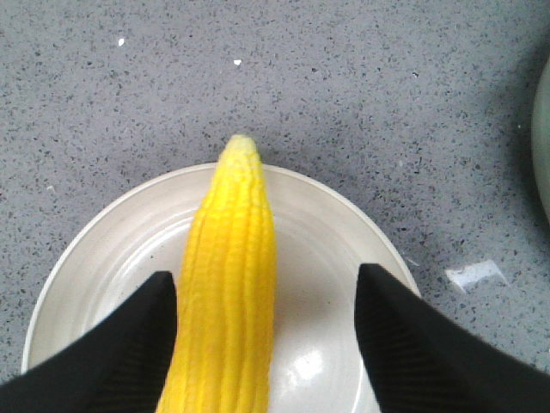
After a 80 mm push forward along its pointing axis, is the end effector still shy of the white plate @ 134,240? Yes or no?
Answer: Yes
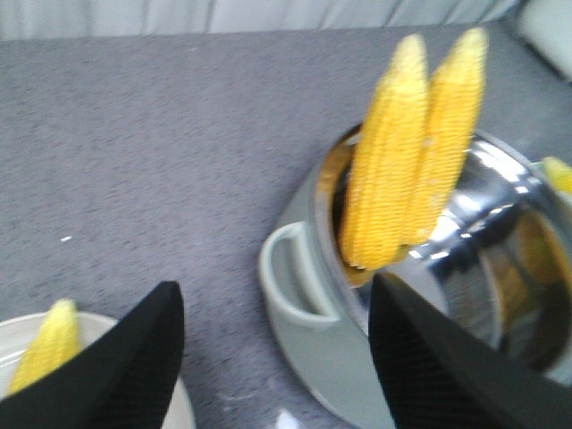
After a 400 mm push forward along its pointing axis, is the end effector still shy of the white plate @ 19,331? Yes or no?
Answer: No
